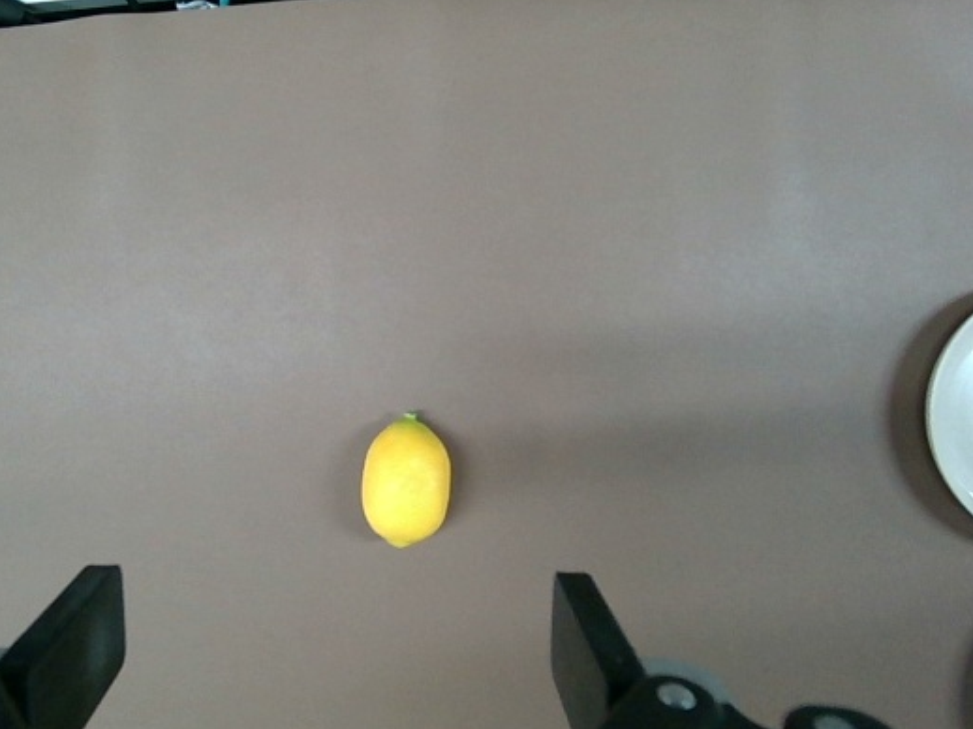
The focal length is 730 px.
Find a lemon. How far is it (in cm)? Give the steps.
Position in the image: (406, 466)
Endpoints: (405, 414), (405, 545)
Apparent size = 545 - 414 = 131 px
Physical size ≈ 9.0 cm
Depth = focal length · physical size / apparent size = 730 · 9.0 / 131 = 50.2 cm
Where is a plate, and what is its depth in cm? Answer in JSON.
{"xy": [953, 395], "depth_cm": 52.2}
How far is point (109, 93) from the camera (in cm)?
56.2
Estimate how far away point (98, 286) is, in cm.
55.9
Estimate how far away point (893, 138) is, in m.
0.540
